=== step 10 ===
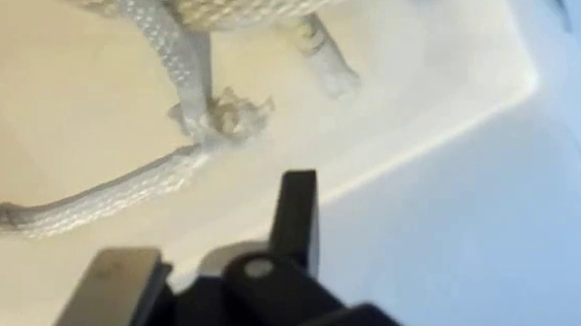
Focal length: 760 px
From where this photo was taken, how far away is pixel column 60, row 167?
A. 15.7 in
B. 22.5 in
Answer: A. 15.7 in
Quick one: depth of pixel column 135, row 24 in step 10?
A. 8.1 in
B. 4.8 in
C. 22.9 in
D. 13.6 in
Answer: D. 13.6 in
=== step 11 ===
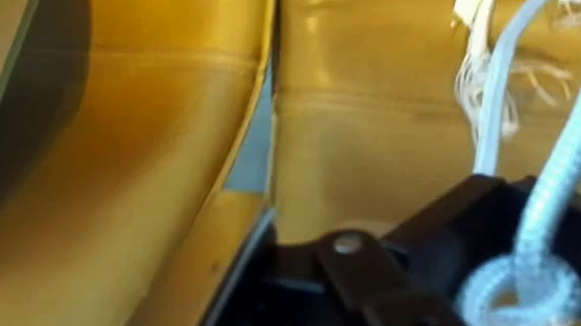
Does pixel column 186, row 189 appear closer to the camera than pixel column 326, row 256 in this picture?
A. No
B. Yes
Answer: A. No
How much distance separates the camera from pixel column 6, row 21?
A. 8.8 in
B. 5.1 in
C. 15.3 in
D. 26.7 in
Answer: C. 15.3 in
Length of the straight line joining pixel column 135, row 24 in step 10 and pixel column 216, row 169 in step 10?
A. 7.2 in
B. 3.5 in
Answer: B. 3.5 in
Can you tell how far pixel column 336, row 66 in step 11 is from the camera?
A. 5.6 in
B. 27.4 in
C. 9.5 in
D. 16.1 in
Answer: D. 16.1 in
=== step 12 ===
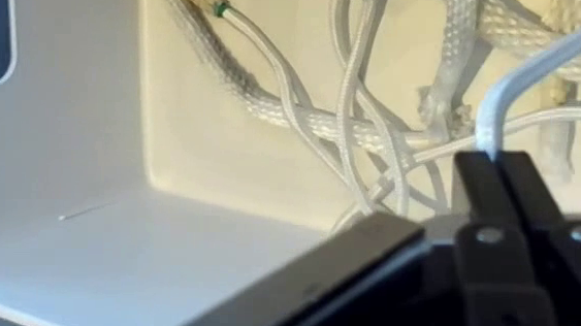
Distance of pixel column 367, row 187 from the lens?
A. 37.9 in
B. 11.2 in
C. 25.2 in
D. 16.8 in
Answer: D. 16.8 in
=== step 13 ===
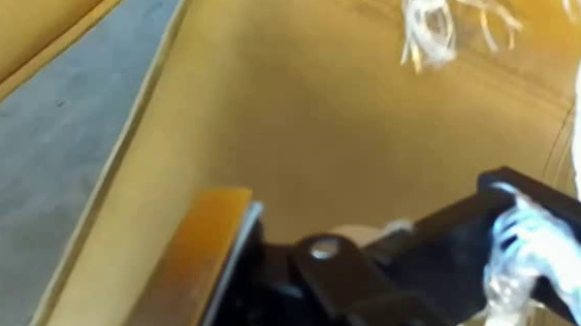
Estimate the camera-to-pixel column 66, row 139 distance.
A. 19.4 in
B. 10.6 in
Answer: A. 19.4 in
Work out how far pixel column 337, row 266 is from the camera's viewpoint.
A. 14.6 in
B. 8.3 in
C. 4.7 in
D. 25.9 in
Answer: C. 4.7 in
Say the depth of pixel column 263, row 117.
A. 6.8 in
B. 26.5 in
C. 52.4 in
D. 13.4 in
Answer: D. 13.4 in
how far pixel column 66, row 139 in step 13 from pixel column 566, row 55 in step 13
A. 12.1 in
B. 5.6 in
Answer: A. 12.1 in
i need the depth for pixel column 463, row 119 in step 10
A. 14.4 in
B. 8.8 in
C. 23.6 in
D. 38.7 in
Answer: A. 14.4 in
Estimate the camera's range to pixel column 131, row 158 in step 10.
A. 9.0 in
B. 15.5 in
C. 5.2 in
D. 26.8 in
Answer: B. 15.5 in
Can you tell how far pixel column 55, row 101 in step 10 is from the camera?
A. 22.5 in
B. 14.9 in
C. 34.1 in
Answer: B. 14.9 in
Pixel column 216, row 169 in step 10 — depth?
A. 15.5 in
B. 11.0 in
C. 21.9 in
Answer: A. 15.5 in
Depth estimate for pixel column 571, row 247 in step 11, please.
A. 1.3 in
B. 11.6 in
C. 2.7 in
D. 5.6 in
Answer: D. 5.6 in
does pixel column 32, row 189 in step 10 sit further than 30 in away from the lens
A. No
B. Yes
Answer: A. No
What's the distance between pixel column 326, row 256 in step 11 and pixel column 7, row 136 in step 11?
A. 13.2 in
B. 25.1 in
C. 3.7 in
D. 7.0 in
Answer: A. 13.2 in
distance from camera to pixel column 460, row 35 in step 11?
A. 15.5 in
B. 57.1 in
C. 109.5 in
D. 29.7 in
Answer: A. 15.5 in
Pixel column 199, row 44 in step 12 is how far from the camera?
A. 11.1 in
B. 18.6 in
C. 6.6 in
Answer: B. 18.6 in
